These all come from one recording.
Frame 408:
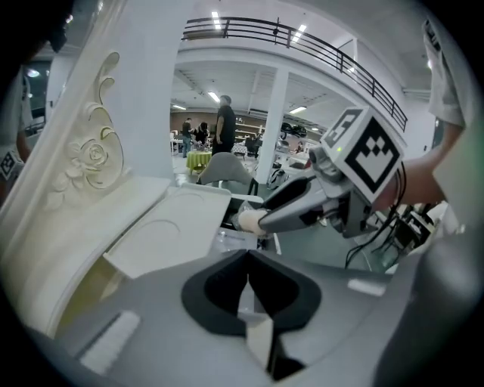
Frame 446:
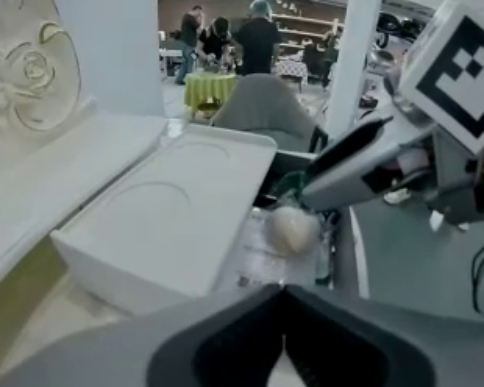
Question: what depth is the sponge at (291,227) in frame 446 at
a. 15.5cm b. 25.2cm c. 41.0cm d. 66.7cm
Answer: b

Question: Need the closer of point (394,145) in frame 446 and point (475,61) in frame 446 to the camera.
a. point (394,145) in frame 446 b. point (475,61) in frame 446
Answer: b

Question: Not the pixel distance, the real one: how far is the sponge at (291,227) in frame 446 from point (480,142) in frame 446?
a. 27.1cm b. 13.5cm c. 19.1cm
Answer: c

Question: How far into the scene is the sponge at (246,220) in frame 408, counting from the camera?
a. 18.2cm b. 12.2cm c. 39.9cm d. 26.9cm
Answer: a

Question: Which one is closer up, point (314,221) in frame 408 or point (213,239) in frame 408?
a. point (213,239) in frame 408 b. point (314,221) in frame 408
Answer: b

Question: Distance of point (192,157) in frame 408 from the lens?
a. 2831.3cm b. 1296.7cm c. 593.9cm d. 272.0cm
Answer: d

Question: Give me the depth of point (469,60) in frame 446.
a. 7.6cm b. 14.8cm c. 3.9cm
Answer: a

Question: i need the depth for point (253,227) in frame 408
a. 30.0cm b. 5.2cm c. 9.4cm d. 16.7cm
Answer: d

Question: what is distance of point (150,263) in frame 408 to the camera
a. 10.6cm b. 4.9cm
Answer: a

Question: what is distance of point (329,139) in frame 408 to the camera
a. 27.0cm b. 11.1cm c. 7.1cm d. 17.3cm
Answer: b

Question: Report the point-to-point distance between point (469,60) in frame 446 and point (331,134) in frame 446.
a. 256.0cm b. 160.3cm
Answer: a

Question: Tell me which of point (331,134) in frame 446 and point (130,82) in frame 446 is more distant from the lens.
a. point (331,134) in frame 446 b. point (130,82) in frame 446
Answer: a

